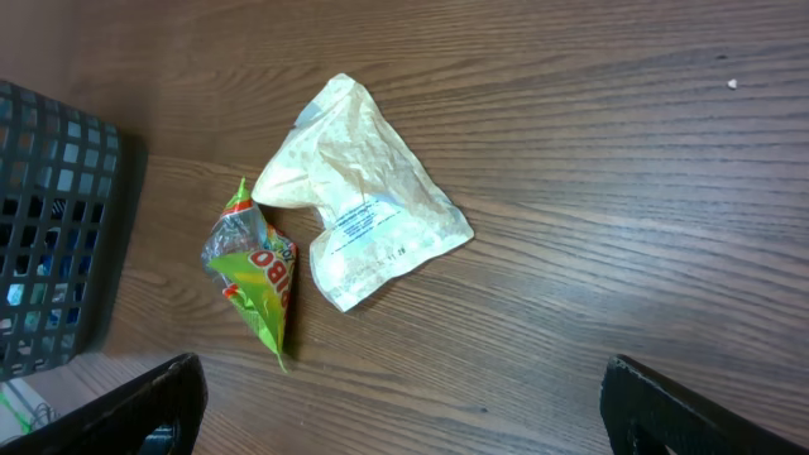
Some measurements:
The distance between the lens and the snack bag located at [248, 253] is 15.4 inches.
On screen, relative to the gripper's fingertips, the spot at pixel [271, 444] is lower.
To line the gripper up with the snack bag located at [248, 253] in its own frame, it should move 5.8 inches to the left and 4.5 inches down.
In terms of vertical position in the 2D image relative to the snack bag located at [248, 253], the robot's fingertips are further down.
